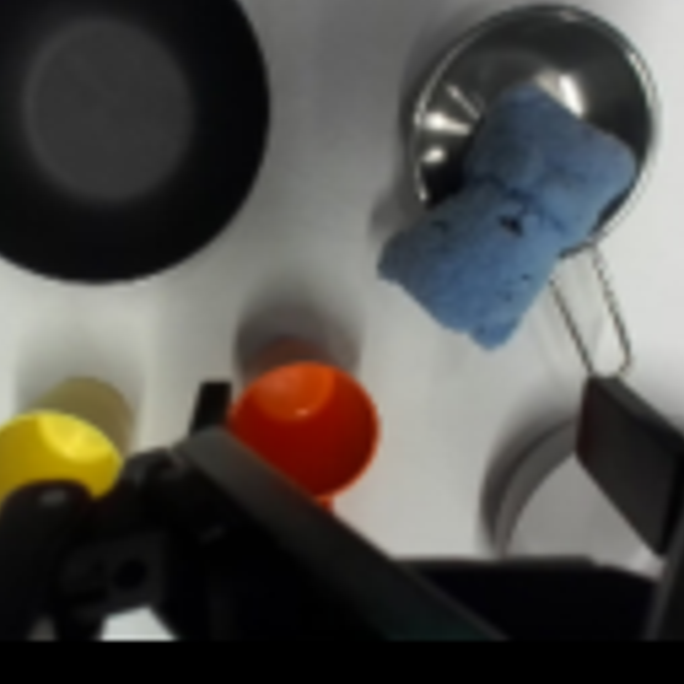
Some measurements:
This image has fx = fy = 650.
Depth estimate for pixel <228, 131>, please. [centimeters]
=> About 34.7 centimeters.
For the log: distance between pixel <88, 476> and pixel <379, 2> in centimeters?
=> That's roughly 33.5 centimeters.
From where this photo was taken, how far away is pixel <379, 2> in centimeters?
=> It's about 36.5 centimeters away.
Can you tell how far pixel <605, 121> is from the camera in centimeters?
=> That's 38.9 centimeters.
